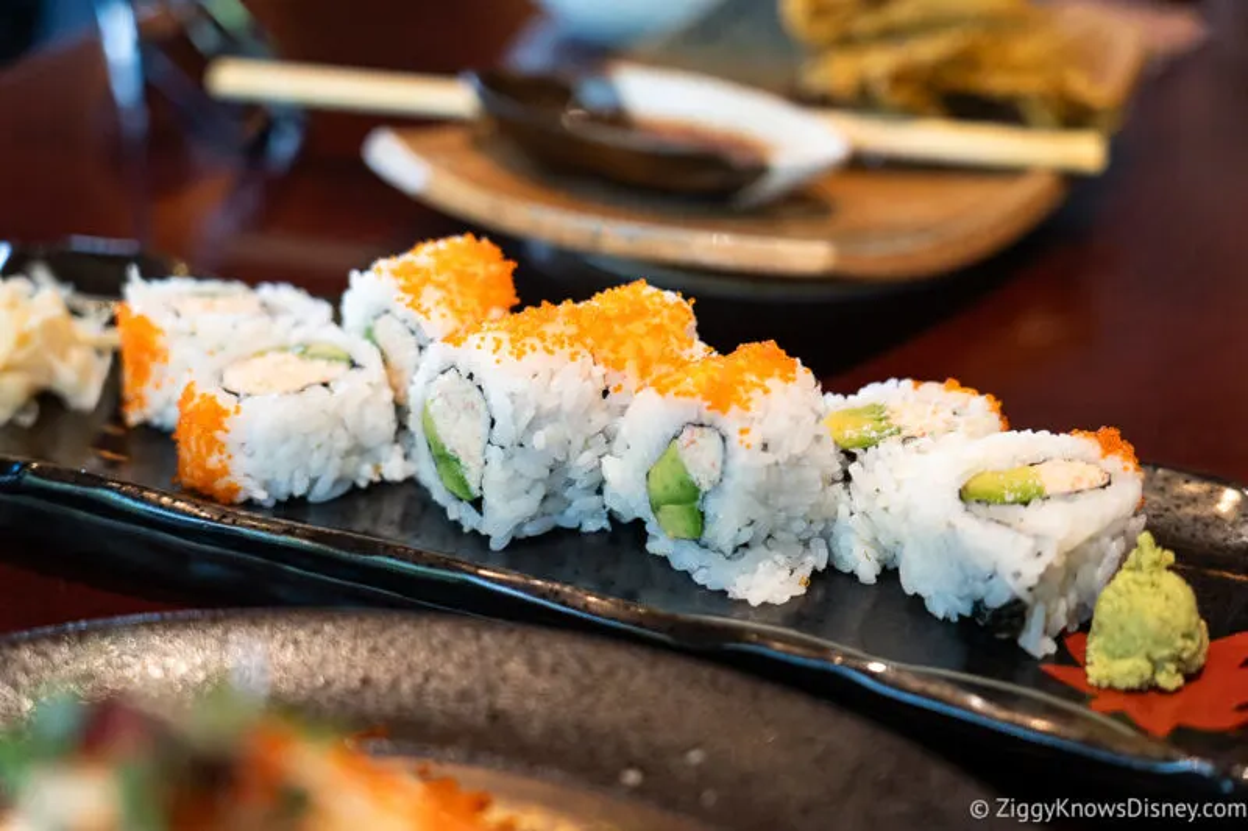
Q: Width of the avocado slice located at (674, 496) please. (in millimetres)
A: 8 mm
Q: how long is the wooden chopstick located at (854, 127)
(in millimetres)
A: 232 mm
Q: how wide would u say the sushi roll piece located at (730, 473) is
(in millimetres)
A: 41 mm
